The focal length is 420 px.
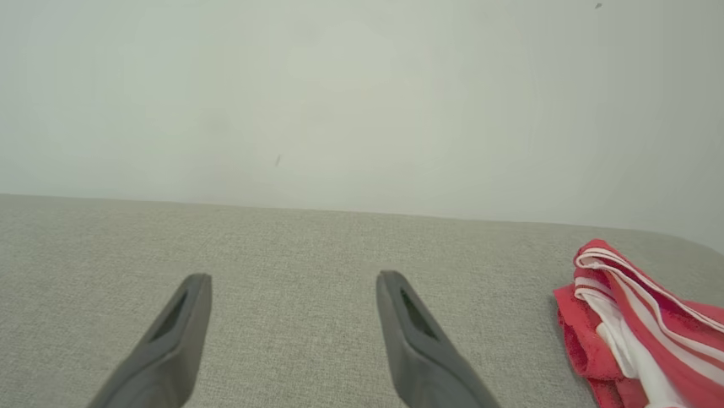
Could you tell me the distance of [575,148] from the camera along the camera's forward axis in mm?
592

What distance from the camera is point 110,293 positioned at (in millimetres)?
283

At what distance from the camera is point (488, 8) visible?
1.778 ft

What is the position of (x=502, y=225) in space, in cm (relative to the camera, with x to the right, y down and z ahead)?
(14.2, 2.4, 44.6)

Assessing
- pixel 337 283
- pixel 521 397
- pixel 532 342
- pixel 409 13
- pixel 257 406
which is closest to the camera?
pixel 257 406

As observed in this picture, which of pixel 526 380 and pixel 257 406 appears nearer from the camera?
pixel 257 406

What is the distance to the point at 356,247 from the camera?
36.9 centimetres

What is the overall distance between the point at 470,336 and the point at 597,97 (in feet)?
1.39

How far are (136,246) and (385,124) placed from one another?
364mm

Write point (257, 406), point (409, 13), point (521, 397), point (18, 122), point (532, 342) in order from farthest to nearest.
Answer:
point (18, 122) > point (409, 13) > point (532, 342) > point (521, 397) > point (257, 406)

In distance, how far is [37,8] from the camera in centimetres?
55.6

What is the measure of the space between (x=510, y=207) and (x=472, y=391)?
0.58m

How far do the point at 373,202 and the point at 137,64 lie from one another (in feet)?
1.26

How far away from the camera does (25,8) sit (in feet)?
1.83

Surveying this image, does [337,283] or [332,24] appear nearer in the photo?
[337,283]

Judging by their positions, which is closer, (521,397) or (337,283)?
(521,397)

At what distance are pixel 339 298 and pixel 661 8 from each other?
20.06 inches

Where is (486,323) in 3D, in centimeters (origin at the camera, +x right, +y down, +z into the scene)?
(8.4, 8.1, 28.4)

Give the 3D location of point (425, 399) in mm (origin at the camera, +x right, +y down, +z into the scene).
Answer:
(12, 37, 76)

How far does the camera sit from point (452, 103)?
58.0 centimetres

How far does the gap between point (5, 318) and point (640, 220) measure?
0.73m

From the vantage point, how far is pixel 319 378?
0.746ft

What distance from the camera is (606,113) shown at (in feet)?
1.89
